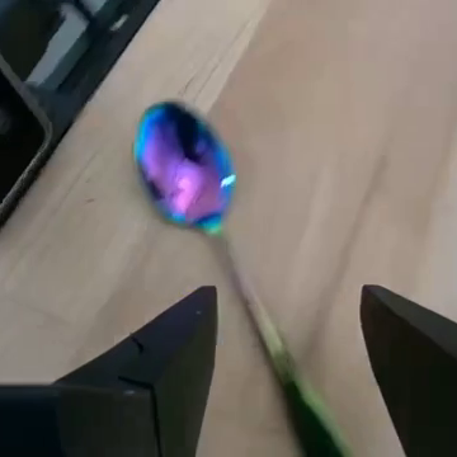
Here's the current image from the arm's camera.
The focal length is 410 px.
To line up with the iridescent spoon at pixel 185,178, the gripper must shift left.
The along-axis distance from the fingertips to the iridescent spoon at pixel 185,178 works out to five centimetres.
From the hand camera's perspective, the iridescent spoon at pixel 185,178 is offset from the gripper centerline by two centimetres up.
